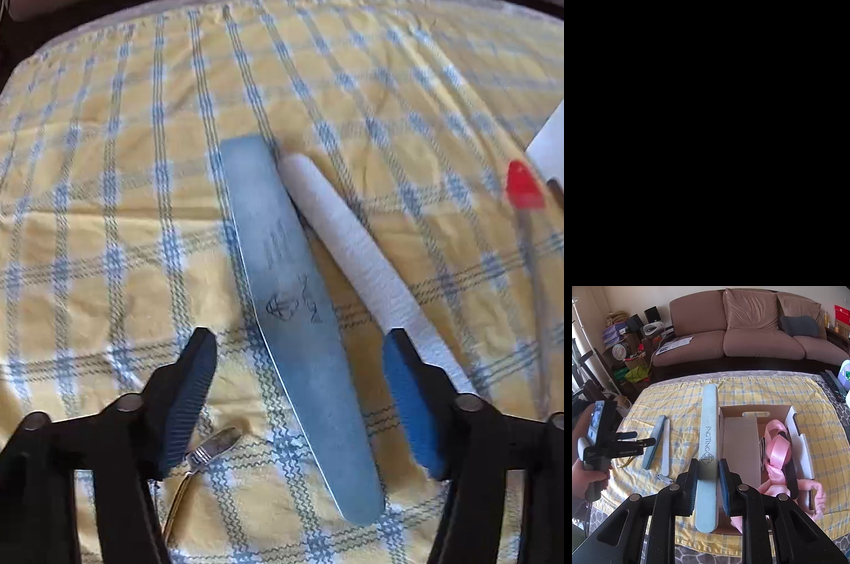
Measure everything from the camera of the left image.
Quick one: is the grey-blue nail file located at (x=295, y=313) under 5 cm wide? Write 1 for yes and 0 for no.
1
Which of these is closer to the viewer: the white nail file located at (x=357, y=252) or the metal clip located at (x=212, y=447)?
the metal clip
